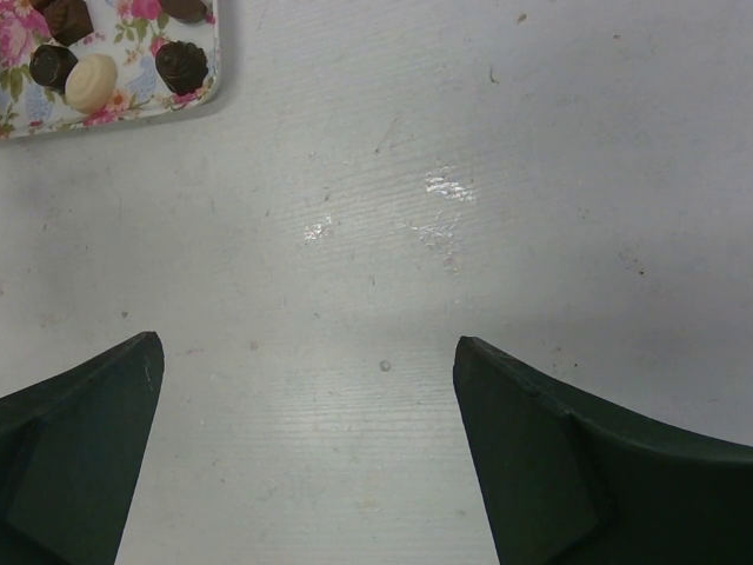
The axial distance from the jaws to the flower-print tray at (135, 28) is 23.3 cm.
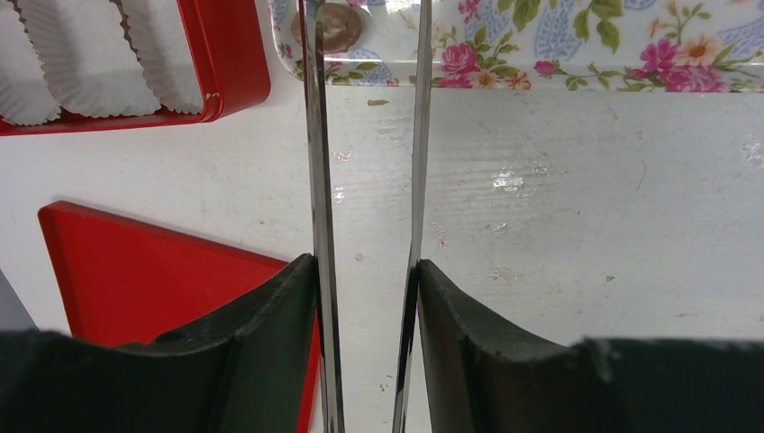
The axial distance from the jaws to the chocolate is 12.2 cm.
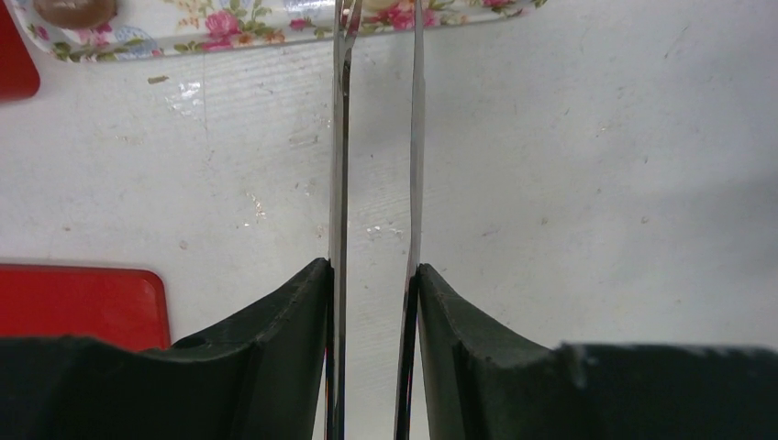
The axial distance from the jaws to the flower-print tray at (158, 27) is 14.9 cm.
